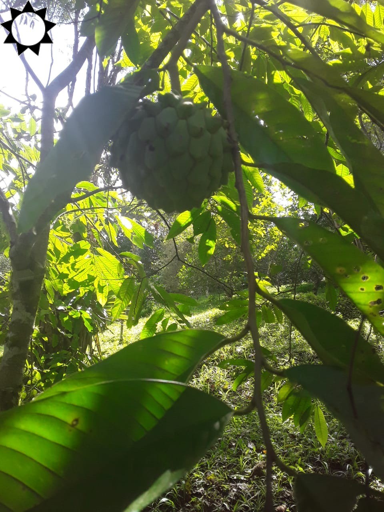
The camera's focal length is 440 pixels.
Query: Check which of the thin twig located at (352, 368) and the green fruit located at (172, 153) is farther from the camera.
Result: the green fruit
Query: Check which of the point at (164, 141) and the glossy leaf located at (150, 360) is farther from the camera.
Result: the point at (164, 141)
Query: Check which of the slender branch located at (246, 254) and the point at (172, 415) is farther from the camera.
Result: the slender branch located at (246, 254)
Query: Check which of the point at (66, 409) and the point at (168, 367) is farther from the camera.
Result: the point at (168, 367)
Query: Let me check the distance from the green fruit located at (172, 153) to the thin twig located at (352, 368).
Result: 20.8cm
